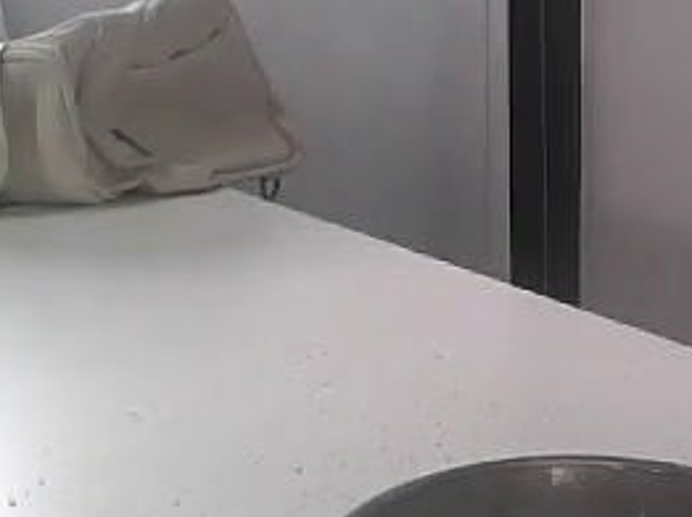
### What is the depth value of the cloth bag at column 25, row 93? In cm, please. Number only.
122.2

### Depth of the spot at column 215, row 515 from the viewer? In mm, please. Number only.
639

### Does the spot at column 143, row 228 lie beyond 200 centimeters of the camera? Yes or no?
no

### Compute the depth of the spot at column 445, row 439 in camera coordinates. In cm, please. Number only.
70.6

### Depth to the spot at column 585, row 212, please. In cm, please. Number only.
150.5

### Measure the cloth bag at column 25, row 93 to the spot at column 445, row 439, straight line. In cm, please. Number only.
66.4

